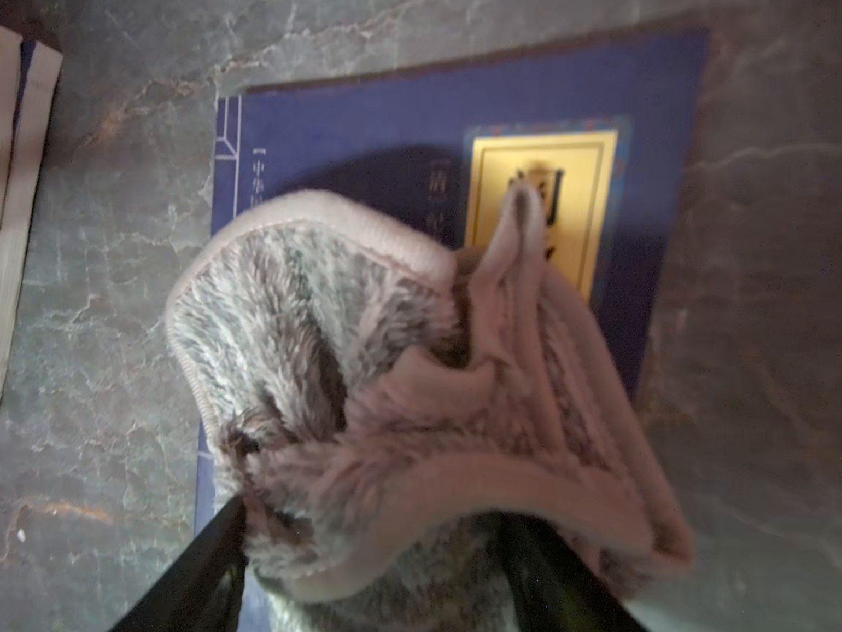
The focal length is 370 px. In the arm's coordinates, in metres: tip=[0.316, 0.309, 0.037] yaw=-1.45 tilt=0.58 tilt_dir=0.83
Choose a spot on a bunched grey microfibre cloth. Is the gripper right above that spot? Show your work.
Bunched grey microfibre cloth: at (340, 358)
Spot straight below the gripper: (376, 523)
Gap right in the image ~ -0.007 m
Gap up in the image ~ 0.040 m
Image right, in the arm's axes = (cos(yaw), sin(yaw)) = (cos(-1.45), sin(-1.45)) = (0.121, -0.993)
Image up, in the arm's axes = (-sin(yaw), cos(yaw)) = (0.993, 0.121)
Move = gap right * image right + gap up * image up = -0.007 * (0.121, -0.993) + 0.040 * (0.993, 0.121) = (0.039, 0.012) m
Target = tip + move = (0.316, 0.309) + (0.039, 0.012) = (0.355, 0.321) m
Distance to move = sqrt(0.039**2 + 0.012**2) = 0.041 m
Lined up (within 0.02 m)? 0.041 >= 0.02, so no
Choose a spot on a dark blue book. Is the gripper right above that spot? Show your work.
Dark blue book: at (366, 132)
Spot straight below the gripper: (376, 523)
Gap right in the image ~ -0.012 m
Gap up in the image ~ 0.101 m
Image right, in the arm's axes = (cos(yaw), sin(yaw)) = (cos(-1.45), sin(-1.45)) = (0.121, -0.993)
Image up, in the arm's axes = (-sin(yaw), cos(yaw)) = (0.993, 0.121)
Move = gap right * image right + gap up * image up = -0.012 * (0.121, -0.993) + 0.101 * (0.993, 0.121) = (0.099, 0.024) m
Target = tip + move = (0.316, 0.309) + (0.099, 0.024) = (0.415, 0.333) m
Distance to move = sqrt(0.099**2 + 0.024**2) = 0.102 m
Lined up (within 0.02 m)? 0.102 >= 0.02, so no
